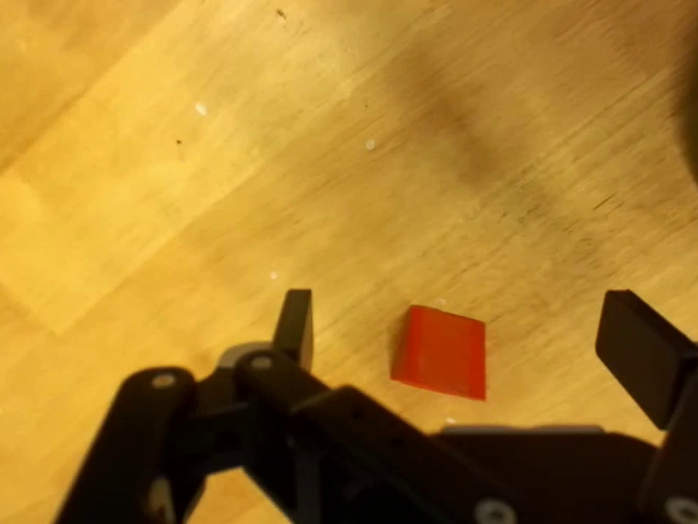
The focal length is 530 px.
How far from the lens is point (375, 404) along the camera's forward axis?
9.3 cm

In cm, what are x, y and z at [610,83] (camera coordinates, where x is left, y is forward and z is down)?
(-11.9, 24.0, -8.1)

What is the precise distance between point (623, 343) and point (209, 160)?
202mm

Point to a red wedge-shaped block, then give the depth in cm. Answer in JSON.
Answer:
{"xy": [444, 354], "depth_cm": 26.1}

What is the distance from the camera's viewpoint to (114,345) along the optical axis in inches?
11.92

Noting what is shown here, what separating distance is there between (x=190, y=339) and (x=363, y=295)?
0.328 ft

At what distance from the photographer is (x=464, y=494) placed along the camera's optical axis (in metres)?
0.070

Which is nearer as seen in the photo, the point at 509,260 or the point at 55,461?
the point at 509,260

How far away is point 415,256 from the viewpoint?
10.74 inches

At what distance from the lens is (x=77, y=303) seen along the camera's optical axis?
29.6cm

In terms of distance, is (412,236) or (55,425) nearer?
(412,236)

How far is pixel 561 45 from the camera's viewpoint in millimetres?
237

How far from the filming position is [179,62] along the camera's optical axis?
0.826ft

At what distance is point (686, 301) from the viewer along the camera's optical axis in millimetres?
269

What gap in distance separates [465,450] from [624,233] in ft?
0.707

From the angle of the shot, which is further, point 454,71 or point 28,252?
point 28,252

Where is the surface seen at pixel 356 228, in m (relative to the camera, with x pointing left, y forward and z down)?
(-0.004, 0.271, -0.017)

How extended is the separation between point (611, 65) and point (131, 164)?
0.760 ft
